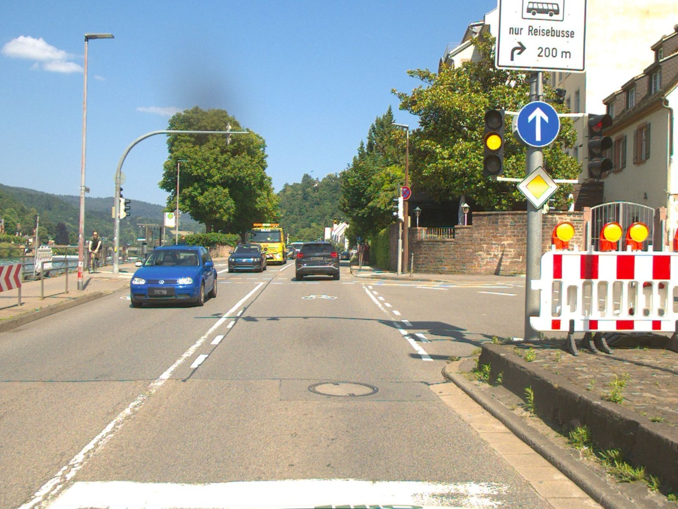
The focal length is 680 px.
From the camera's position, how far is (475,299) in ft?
58.1

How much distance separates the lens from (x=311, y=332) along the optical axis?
37.8 feet

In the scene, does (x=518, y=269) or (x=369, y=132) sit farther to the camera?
(x=369, y=132)

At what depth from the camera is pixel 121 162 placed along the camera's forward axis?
3080cm

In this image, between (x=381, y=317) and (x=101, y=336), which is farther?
(x=381, y=317)

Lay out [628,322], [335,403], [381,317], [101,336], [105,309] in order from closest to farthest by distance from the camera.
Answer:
1. [335,403]
2. [628,322]
3. [101,336]
4. [381,317]
5. [105,309]

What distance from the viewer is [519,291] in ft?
65.0

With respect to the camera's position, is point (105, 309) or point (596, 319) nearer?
point (596, 319)

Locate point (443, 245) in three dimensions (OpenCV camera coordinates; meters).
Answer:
(4.53, -0.37, 29.67)

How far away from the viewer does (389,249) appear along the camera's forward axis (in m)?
39.7

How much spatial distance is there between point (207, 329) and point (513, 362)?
20.6 ft

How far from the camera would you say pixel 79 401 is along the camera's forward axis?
21.9ft

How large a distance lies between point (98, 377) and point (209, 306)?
26.7 ft

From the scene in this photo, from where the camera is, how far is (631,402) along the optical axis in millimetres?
4980

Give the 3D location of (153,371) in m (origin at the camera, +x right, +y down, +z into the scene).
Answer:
(-2.21, 1.33, 8.12)

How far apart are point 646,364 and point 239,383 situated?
4.17 m

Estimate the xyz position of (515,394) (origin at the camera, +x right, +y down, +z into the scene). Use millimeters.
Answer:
(1723, 1301, 6691)

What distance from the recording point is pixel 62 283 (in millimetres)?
21017

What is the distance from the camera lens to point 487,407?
671 centimetres

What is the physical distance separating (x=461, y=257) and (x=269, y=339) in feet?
63.5

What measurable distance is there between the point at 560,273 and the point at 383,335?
433 cm

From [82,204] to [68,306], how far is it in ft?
17.4

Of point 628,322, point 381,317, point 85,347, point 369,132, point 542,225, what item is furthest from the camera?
point 369,132
